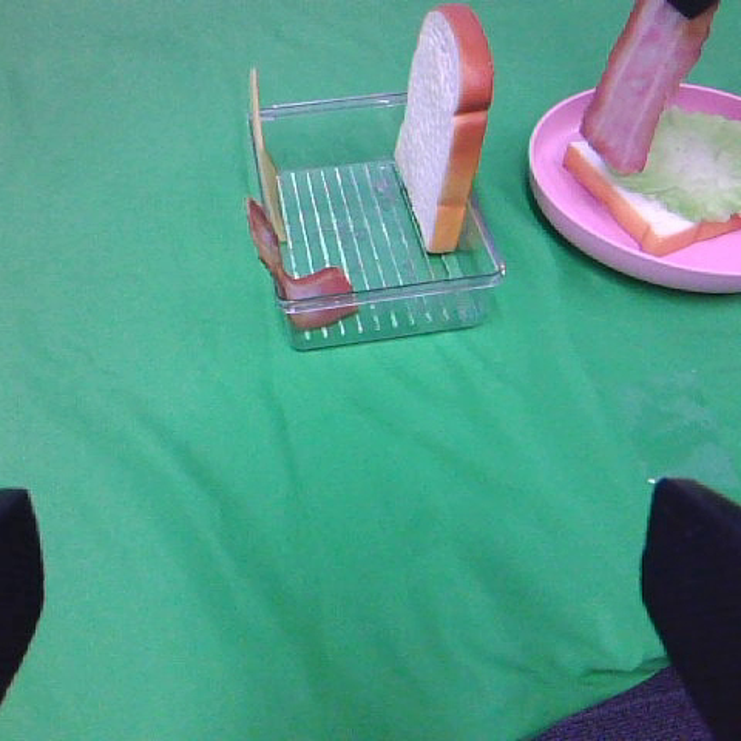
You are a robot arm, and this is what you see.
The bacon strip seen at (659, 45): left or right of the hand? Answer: Confirmed: right.
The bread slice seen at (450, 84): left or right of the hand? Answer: Confirmed: right.
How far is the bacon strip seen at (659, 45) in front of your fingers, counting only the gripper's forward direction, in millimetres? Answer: Close to 368 mm.
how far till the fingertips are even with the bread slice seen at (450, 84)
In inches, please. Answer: About 14.3 in along the axis.
